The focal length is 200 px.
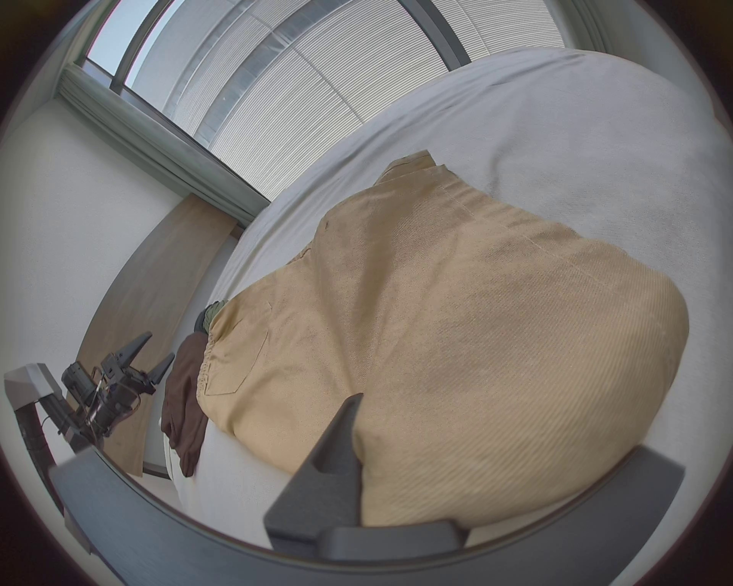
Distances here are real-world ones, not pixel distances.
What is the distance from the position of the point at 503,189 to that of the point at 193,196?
5.192 ft

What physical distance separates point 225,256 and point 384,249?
4.262ft

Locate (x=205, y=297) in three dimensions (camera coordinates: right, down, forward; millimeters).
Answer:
(-859, 24, 886)

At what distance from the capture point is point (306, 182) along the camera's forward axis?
2.201 ft

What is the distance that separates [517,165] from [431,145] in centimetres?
15.0

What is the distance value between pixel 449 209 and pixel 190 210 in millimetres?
1463

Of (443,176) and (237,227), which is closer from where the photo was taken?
(443,176)

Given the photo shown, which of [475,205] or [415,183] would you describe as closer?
[475,205]

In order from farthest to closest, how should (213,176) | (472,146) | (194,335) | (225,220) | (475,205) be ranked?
1. (225,220)
2. (213,176)
3. (194,335)
4. (472,146)
5. (475,205)

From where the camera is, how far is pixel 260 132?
2.949 ft

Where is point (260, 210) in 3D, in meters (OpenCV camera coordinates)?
(-0.686, -0.543, 1.144)

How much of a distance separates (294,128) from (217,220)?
0.748 m

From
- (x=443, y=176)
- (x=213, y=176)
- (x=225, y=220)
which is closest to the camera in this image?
(x=443, y=176)

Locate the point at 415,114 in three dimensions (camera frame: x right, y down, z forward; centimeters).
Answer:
(11.6, -42.2, 36.2)

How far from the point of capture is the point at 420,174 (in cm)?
15.4

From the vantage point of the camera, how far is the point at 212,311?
0.424 m

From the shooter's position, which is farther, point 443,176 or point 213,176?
point 213,176

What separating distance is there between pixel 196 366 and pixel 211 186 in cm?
114.6

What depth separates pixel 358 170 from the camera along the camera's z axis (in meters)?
0.344

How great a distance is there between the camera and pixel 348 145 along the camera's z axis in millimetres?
596

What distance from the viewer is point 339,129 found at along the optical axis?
3.101 feet

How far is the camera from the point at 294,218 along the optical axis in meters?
0.444

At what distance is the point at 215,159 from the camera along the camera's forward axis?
2.884 ft
